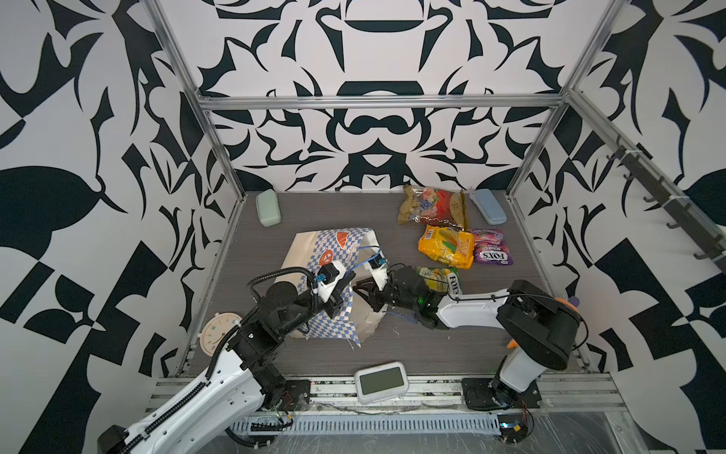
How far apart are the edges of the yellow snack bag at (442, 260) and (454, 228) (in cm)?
13.6
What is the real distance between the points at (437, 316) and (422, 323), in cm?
5.7
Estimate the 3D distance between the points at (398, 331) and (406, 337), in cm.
2.7
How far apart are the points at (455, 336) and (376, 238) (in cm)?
37.5
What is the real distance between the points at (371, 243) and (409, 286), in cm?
20.2
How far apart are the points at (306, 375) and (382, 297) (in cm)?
30.7
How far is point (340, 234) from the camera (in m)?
0.808
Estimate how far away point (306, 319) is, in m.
0.595
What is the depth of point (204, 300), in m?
0.987
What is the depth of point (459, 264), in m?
0.983
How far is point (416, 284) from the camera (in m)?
0.661
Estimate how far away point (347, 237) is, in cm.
77.6
